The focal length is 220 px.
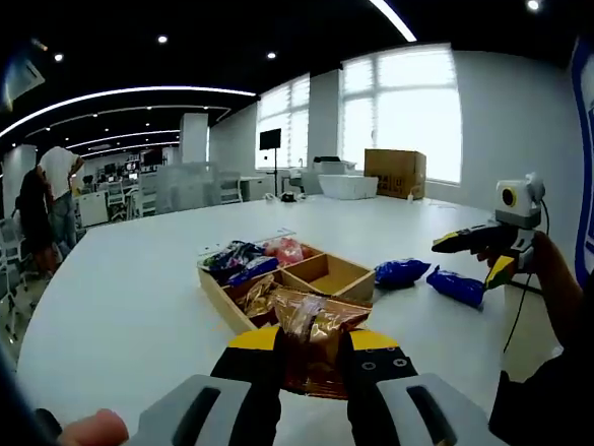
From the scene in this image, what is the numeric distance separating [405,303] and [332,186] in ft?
3.883

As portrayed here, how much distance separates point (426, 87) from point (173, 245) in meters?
2.830

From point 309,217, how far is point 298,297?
70.9 centimetres

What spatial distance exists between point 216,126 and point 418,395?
755.6cm

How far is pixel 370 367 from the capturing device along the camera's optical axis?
6.2cm

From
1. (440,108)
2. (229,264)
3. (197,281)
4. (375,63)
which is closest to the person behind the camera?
(229,264)

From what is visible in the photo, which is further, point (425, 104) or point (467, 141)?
point (425, 104)

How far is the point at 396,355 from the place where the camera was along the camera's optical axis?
0.067 metres

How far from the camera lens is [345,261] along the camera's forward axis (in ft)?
1.124

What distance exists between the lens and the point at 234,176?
126.65 inches

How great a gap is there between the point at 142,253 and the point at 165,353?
37.2cm

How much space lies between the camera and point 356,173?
2666mm

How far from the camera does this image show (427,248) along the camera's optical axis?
516 millimetres

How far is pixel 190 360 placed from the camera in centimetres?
18.1

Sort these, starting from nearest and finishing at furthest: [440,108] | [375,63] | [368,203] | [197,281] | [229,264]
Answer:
[229,264] < [197,281] < [368,203] < [440,108] < [375,63]

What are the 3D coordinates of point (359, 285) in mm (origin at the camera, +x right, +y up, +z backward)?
(87, -87, -279)

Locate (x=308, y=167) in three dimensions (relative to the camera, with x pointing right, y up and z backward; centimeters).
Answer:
(18.3, 94.1, -351.0)

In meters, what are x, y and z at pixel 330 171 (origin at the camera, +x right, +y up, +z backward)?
(0.404, 0.633, -2.528)

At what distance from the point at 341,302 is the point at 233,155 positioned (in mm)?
6089

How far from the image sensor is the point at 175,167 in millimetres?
1194

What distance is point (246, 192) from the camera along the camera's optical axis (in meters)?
3.481

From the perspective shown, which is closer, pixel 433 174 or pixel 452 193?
pixel 452 193

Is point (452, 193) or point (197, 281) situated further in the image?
point (452, 193)
